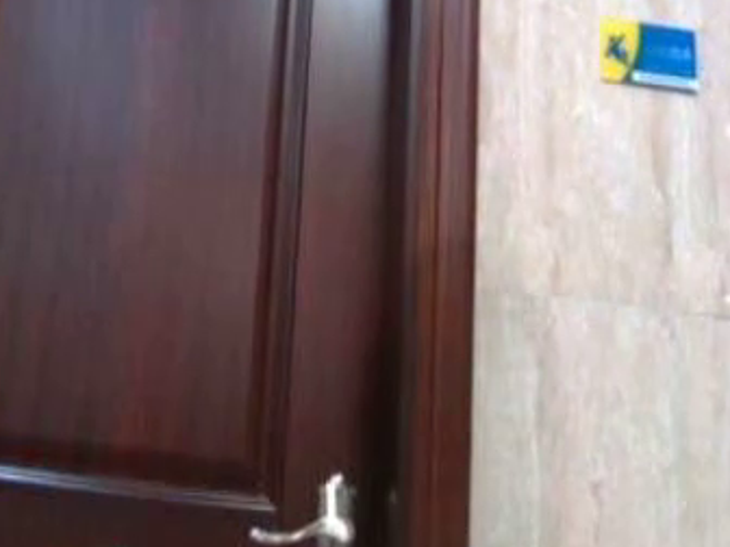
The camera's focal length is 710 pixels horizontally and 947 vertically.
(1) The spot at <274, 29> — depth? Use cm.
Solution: About 95.9 cm.
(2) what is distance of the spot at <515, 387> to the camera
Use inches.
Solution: It's about 32.3 in away.
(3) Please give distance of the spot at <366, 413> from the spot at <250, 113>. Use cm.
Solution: Straight line: 32.8 cm.
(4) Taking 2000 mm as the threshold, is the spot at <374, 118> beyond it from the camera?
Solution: no
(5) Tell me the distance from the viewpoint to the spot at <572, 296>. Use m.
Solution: About 0.854 m.
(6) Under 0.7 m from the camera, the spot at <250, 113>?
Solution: no
